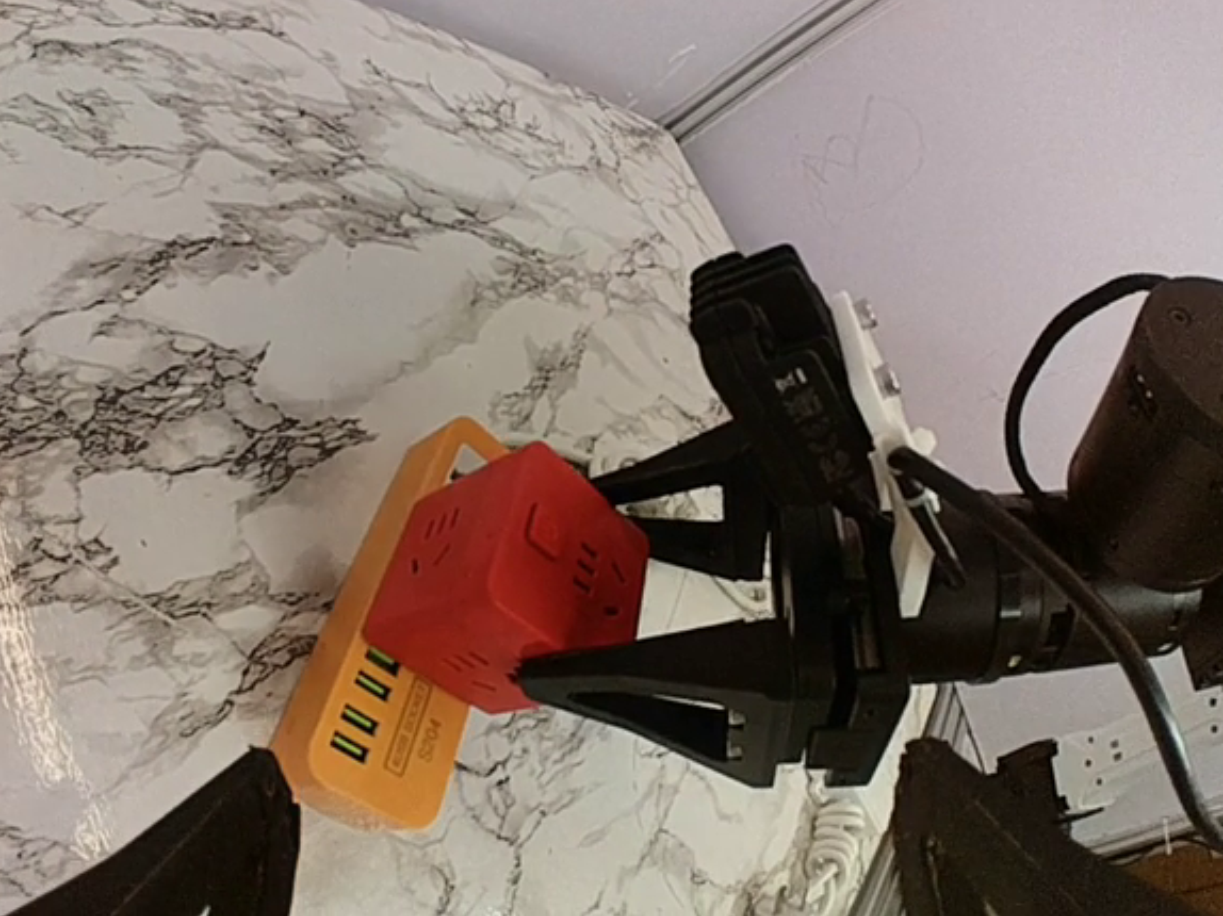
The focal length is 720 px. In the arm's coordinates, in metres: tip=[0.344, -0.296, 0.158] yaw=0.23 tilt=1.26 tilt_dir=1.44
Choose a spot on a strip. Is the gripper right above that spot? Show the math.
Strip: at (369, 738)
Where the gripper would land: (226, 820)
Offset right in the picture ≈ 0.028 m
Offset up in the picture ≈ 0.031 m
Picture right, in the arm's axes = (cos(yaw), sin(yaw)) = (cos(0.23), sin(0.23)) = (0.974, 0.228)
Picture up, in the arm's axes = (-sin(yaw), cos(yaw)) = (-0.228, 0.974)
Move = offset right · picture right + offset up · picture up = 0.028 · (0.974, 0.228) + 0.031 · (-0.228, 0.974) = (0.020, 0.037) m
Target = tip + move = (0.344, -0.296) + (0.020, 0.037) = (0.364, -0.259) m
Length of the move = √(0.020² + 0.037²) = 0.042 m
Lined up (within 0.02 m)? 0.042 ≥ 0.02, so no
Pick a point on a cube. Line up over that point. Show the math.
Cube: at (501, 578)
Where the gripper would land: (226, 820)
Offset right in the picture ≈ 0.027 m
Offset up in the picture ≈ 0.064 m
Picture right, in the arm's axes = (cos(yaw), sin(yaw)) = (cos(0.23), sin(0.23)) = (0.974, 0.228)
Picture up, in the arm's axes = (-sin(yaw), cos(yaw)) = (-0.228, 0.974)
Move = offset right · picture right + offset up · picture up = 0.027 · (0.974, 0.228) + 0.064 · (-0.228, 0.974) = (0.012, 0.068) m
Target = tip + move = (0.344, -0.296) + (0.012, 0.068) = (0.356, -0.228) m
Length of the move = √(0.012² + 0.068²) = 0.069 m
Lined up already (within 0.02 m)? 0.069 ≥ 0.02, so no
